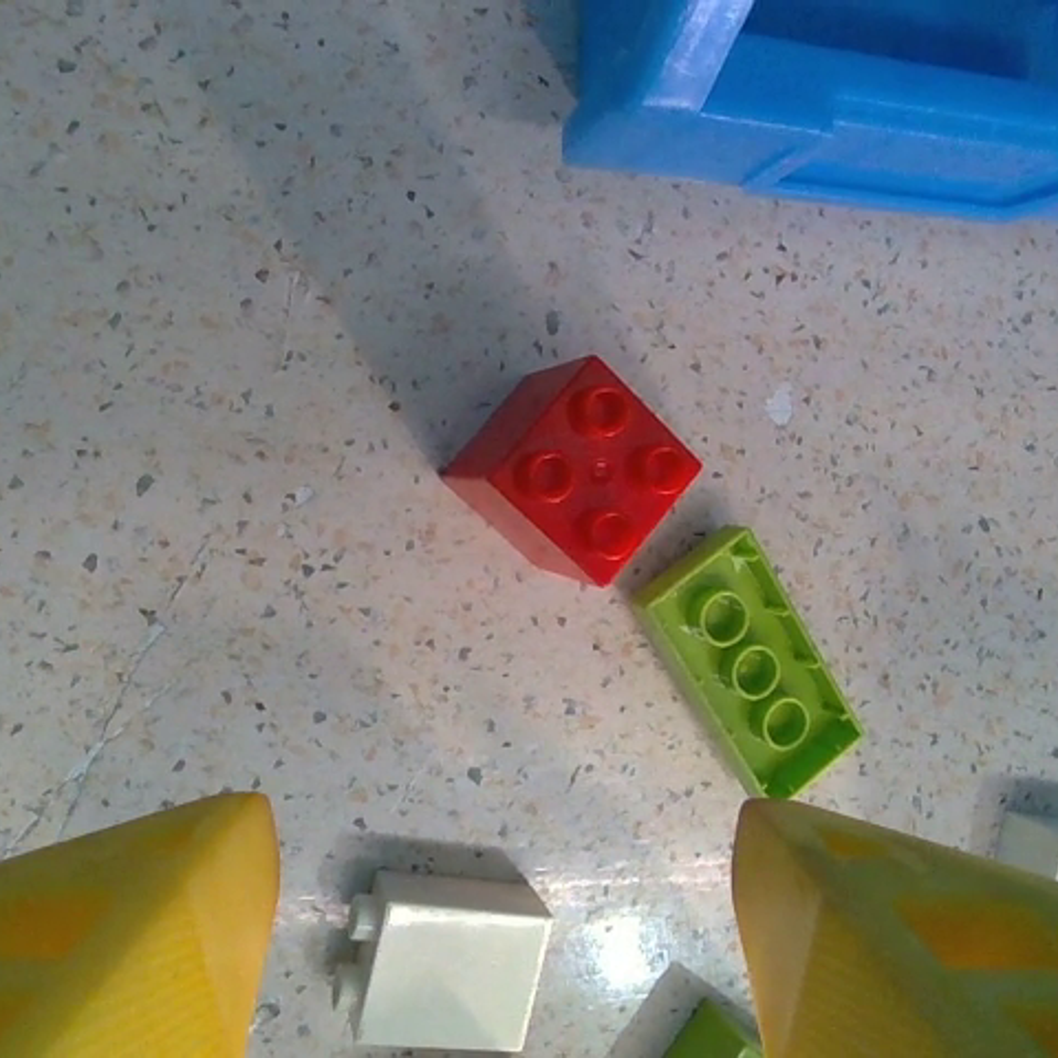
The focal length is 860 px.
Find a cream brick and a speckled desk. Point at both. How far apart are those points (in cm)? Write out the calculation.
Cream brick: at (450, 959), depth: about 18.3 cm
Speckled desk: at (51, 331), depth: about 16.7 cm
Difference in the image plane: about 15.2 cm
Depth difference = 18.3 - 16.7 = 1.6 cm
Distance = sqrt(difference in the image plane^2 + depth difference^2) = sqrt(15.2^2 + 1.6^2) = 15.3 cm
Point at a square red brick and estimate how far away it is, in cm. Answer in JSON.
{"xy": [580, 468], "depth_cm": 15.9}
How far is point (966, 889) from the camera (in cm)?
6.9
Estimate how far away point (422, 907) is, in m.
0.181
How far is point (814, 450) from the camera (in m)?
0.218
